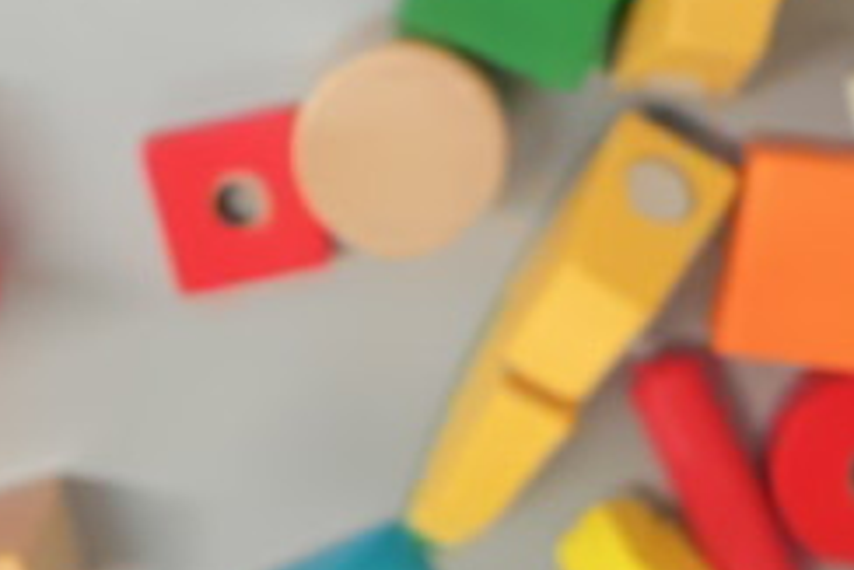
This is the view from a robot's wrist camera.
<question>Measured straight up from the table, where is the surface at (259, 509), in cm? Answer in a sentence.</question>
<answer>It's 0.0 cm up.</answer>
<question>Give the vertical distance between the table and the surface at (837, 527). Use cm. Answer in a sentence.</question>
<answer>It's 1.5 cm up.</answer>
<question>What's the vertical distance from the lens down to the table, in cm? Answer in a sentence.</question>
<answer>It's 38.0 cm up.</answer>
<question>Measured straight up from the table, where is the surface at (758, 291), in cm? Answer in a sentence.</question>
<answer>Its height is 2.2 cm.</answer>
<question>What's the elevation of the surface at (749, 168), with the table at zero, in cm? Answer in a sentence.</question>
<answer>Its height is 1.9 cm.</answer>
